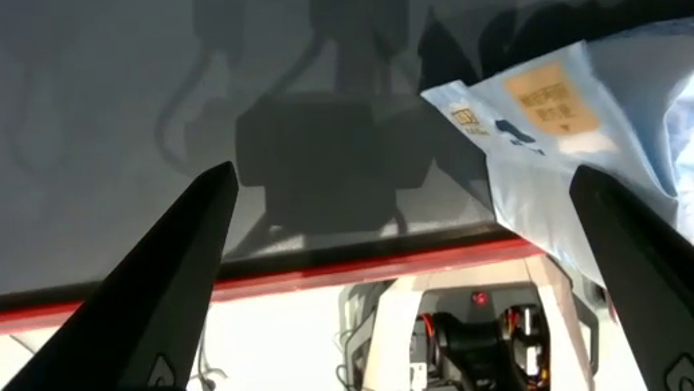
Query: the spot at pixel <431, 109> further than 0.5 m from cam
Write 1 for yes and 0 for no.
Result: 0
Query: Check which of the spot at pixel <31, 101> and the spot at pixel <614, 207> is farther from the camera.
Result: The spot at pixel <31, 101>.
Query: distance from camera to the spot at pixel <69, 296>?
Result: Approximately 0.20 m.
Query: Can you estimate how far the spot at pixel <502, 7> is from the spot at pixel <31, 101>?
Result: Approximately 0.21 m.
Query: Would the spot at pixel <431, 183> be more than 0.4 m from the camera in this shot? Write 1 for yes and 0 for no.
Result: 0
Query: Need depth of the spot at pixel <502, 7> from the camera.
Result: Approximately 0.20 m.
Query: Is the spot at pixel <67, 43> more distant from the camera than 0.44 m? Write 1 for yes and 0 for no.
Result: 0
